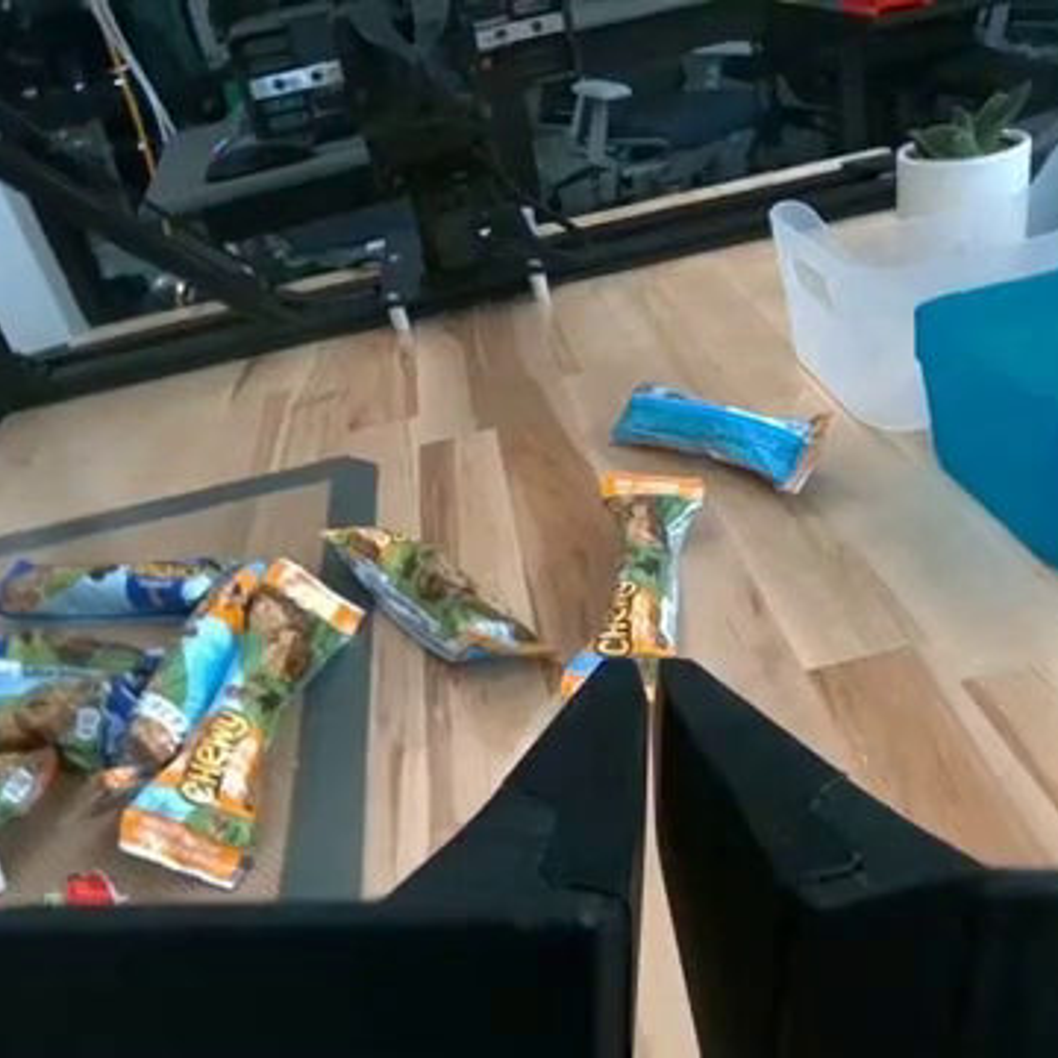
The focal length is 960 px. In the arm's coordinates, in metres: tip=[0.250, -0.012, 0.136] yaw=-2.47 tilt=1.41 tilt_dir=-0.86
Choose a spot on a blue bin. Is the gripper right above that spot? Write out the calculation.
Blue bin: pixel (1024, 342)
Where the gripper would land: below the image
Offset right in the image ≈ 0.171 m
Offset up in the image ≈ 0.311 m
Image right, in the arm's axes = (cos(yaw), sin(yaw)) = (cos(-2.47), sin(-2.47)) = (-0.783, -0.622)
Image up, in the arm's axes = (-sin(yaw), cos(yaw)) = (0.622, -0.783)
Move = offset right × image right + offset up × image up = 0.171 × (-0.783, -0.622) + 0.311 × (0.622, -0.783) = (0.060, -0.350) m
Target = tip + move = (0.250, -0.012) + (0.060, -0.350) = (0.310, -0.362) m
Length of the move = √(0.060² + (-0.350)²) = 0.355 m
Lined up (within 0.02 m)? 0.355 ≥ 0.02, so no
